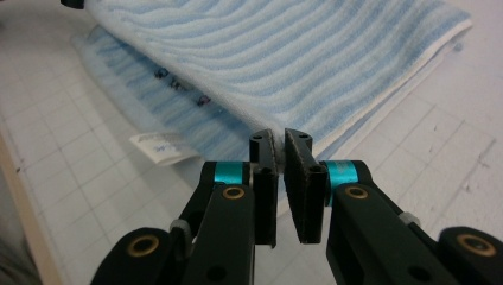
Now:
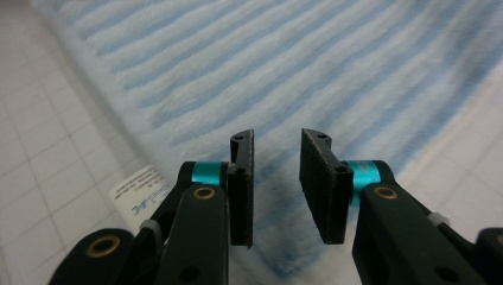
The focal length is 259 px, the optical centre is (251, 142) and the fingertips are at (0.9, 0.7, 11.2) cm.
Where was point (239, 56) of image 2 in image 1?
[237, 55]
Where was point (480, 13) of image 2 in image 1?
[417, 18]
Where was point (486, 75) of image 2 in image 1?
[420, 54]
